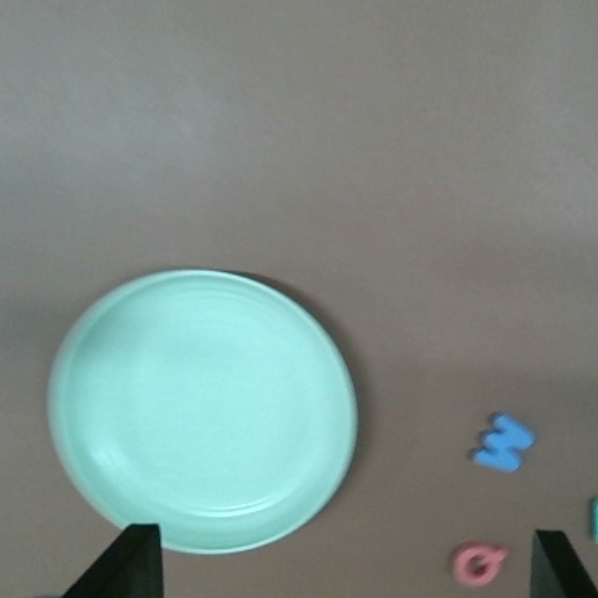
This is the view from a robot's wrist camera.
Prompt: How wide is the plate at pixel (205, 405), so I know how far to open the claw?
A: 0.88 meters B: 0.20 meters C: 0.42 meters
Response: B

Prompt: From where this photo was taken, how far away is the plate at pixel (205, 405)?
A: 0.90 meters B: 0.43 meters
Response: B

